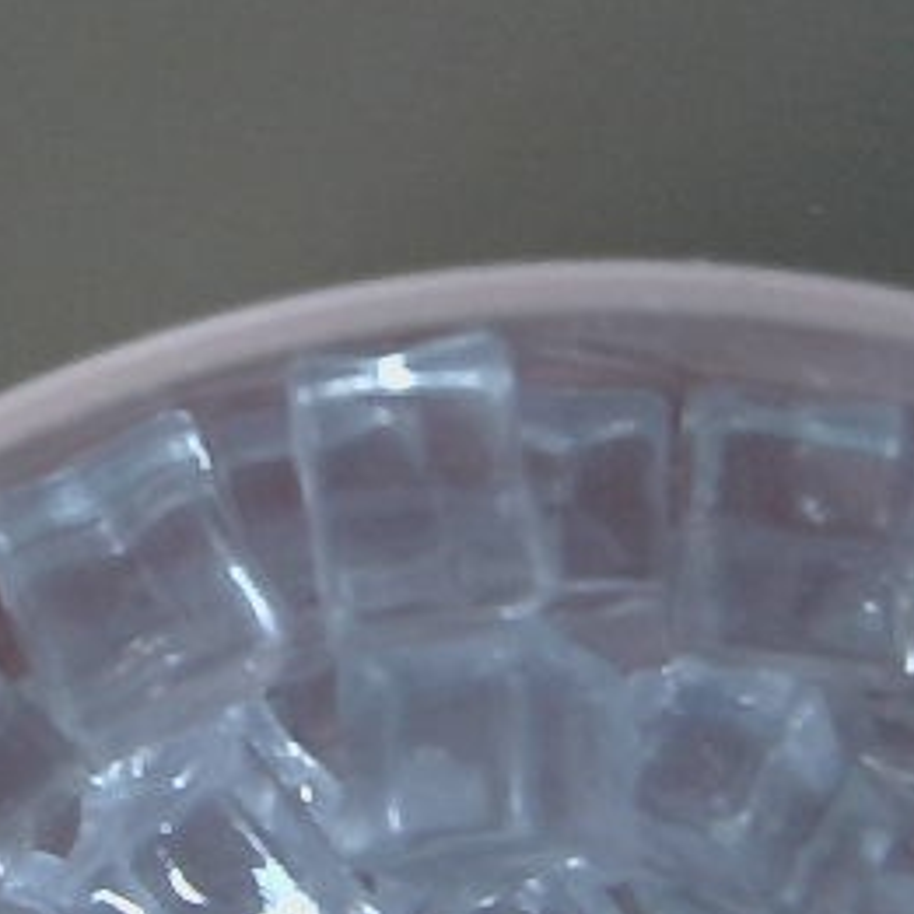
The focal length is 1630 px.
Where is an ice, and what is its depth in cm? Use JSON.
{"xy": [145, 618], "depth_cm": 15.8}
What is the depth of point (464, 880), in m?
0.165
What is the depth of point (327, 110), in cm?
20.6
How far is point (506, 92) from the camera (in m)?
0.206
